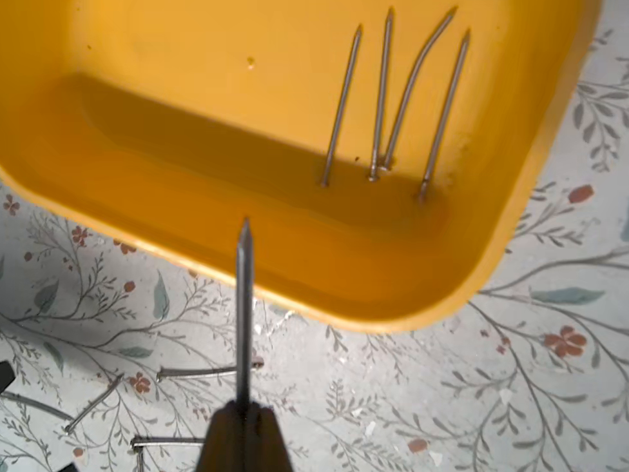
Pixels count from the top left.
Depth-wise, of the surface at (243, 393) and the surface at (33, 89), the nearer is the surface at (243, 393).
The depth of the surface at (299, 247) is 221 mm.
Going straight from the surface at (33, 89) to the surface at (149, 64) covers 64 mm.
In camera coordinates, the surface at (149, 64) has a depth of 224 mm.
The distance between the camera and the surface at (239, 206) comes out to 235 mm.
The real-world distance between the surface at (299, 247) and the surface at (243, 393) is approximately 129 mm.
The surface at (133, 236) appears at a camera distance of 187 mm.
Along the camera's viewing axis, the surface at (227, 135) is 229 mm out.
